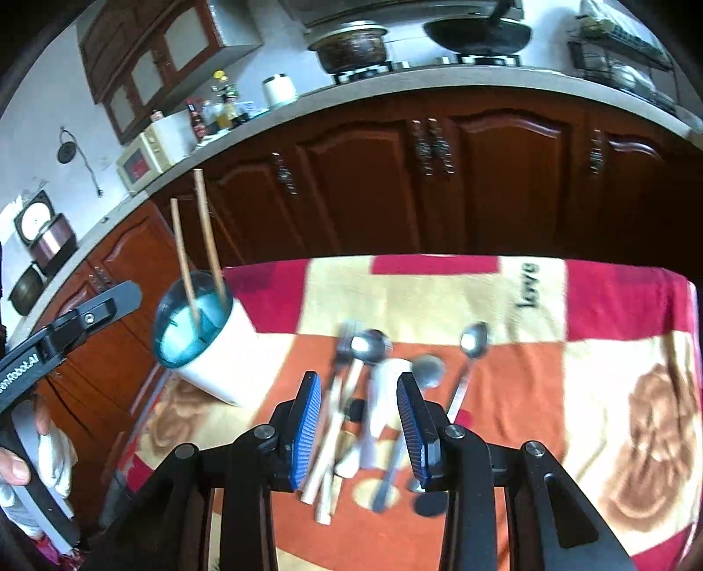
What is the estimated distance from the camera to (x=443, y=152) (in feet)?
1.750

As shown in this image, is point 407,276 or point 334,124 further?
point 334,124

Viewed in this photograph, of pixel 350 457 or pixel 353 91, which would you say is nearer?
pixel 350 457

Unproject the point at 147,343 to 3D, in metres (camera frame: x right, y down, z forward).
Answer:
(-0.965, 0.147, 0.991)

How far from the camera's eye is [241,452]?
0.222ft

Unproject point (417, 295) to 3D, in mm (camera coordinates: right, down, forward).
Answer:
(76, -20, 319)

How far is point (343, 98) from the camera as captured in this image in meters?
0.479

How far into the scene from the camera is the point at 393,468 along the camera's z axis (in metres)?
0.221

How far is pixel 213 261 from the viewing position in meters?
0.260

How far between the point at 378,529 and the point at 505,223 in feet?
2.347

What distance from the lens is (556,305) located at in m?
0.246

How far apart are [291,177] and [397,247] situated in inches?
15.07

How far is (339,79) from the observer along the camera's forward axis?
655 millimetres

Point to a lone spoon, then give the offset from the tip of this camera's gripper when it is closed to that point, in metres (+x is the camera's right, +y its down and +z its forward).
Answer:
[472,342], offset (0.131, -0.002, 0.153)

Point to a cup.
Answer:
(219, 374)

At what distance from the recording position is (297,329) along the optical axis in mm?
375

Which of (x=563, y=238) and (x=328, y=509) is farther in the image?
(x=563, y=238)

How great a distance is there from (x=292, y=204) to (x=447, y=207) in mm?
466
